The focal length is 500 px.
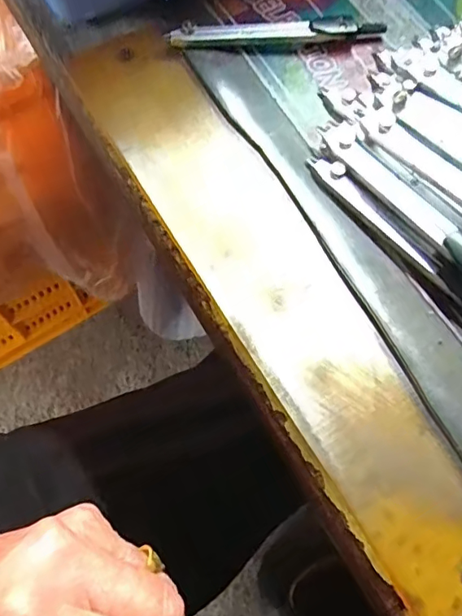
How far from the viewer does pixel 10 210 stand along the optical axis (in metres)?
0.507

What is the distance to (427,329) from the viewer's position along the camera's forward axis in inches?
7.89

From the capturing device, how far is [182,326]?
80.6cm

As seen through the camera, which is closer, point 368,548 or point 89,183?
point 368,548

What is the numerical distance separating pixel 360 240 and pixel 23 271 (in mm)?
488

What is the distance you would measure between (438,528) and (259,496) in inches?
6.91

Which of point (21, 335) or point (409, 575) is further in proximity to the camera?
point (21, 335)

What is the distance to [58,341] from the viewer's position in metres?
0.853

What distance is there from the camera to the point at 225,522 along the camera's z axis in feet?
1.093

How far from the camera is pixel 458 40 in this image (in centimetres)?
25.1

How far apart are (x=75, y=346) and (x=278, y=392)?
2.370ft

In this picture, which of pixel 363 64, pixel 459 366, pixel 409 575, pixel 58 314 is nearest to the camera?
pixel 409 575

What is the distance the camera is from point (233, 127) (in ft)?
0.777

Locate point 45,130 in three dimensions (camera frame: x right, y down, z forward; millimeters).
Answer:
(-167, -160, 446)

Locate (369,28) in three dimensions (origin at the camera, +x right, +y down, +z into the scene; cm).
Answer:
(7.2, -14.6, 25.8)

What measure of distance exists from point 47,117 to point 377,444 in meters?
0.390

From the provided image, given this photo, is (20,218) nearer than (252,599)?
Yes

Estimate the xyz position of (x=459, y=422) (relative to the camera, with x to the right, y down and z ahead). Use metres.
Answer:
(0.085, 0.043, 0.185)

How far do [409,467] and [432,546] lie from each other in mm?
27

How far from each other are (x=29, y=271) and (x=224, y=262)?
46.3cm

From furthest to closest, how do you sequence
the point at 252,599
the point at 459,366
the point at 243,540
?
the point at 252,599, the point at 243,540, the point at 459,366

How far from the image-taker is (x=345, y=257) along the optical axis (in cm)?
20.8

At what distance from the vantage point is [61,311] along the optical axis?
82.6cm
